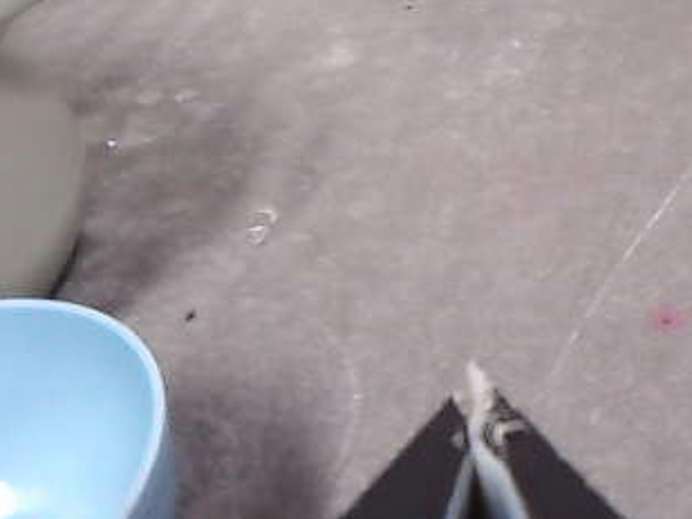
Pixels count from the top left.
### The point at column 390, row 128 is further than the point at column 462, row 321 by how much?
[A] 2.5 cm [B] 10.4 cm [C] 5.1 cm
B

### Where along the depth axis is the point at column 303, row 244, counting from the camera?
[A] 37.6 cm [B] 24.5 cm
A

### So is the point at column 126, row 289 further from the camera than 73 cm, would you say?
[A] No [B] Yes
A

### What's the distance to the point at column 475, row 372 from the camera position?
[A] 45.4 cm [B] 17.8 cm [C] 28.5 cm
C

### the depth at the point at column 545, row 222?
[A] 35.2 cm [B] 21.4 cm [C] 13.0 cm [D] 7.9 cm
A

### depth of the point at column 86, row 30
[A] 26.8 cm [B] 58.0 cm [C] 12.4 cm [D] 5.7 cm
B

